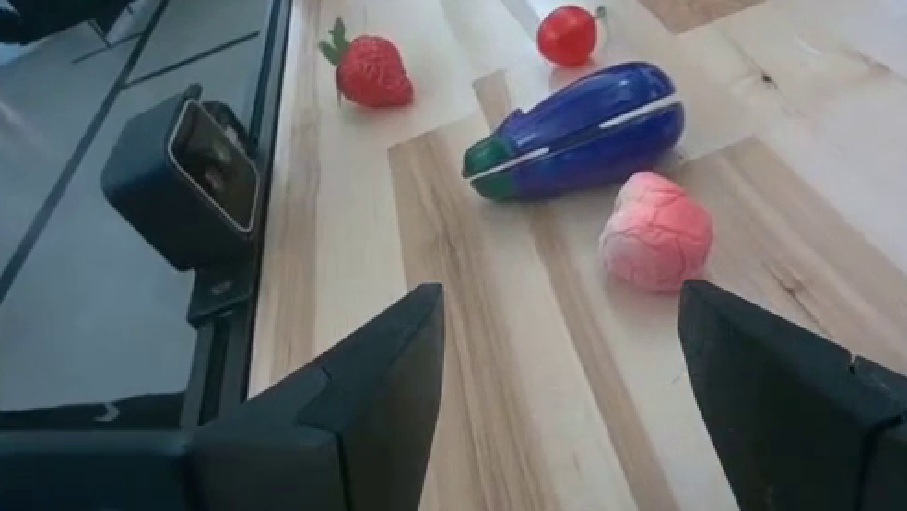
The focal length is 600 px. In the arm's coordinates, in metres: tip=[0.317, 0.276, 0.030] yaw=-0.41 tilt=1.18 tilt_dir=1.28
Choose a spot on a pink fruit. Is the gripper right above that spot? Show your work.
Pink fruit: at (659, 231)
Going straight down, the gripper lands at: (608, 423)
Offset right in the picture ≈ 0.021 m
Offset up in the picture ≈ 0.037 m
Picture right, in the arm's axes = (cos(yaw), sin(yaw)) = (cos(-0.41), sin(-0.41)) = (0.917, -0.399)
Picture up, in the arm's axes = (-sin(yaw), cos(yaw)) = (0.399, 0.917)
Move = offset right × picture right + offset up × picture up = 0.021 × (0.917, -0.399) + 0.037 × (0.399, 0.917) = (0.034, 0.026) m
Goal = tip + move = (0.317, 0.276) + (0.034, 0.026) = (0.351, 0.302) m
Distance to move = √(0.034² + 0.026²) = 0.043 m
Lined up (within 0.02 m)? 0.043 ≥ 0.02, so no
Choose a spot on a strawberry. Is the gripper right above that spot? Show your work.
Strawberry: at (371, 74)
Going straight down, the gripper lands at: (608, 423)
Offset right in the picture ≈ -0.083 m
Offset up in the picture ≈ 0.165 m
Picture right, in the arm's axes = (cos(yaw), sin(yaw)) = (cos(-0.41), sin(-0.41)) = (0.917, -0.399)
Picture up, in the arm's axes = (-sin(yaw), cos(yaw)) = (0.399, 0.917)
Move = offset right × picture right + offset up × picture up = -0.083 × (0.917, -0.399) + 0.165 × (0.399, 0.917) = (-0.010, 0.184) m
Goal = tip + move = (0.317, 0.276) + (-0.010, 0.184) = (0.307, 0.460) m
Distance to move = √((-0.010)² + 0.184²) = 0.184 m
Lined up (within 0.02 m)? 0.184 ≥ 0.02, so no
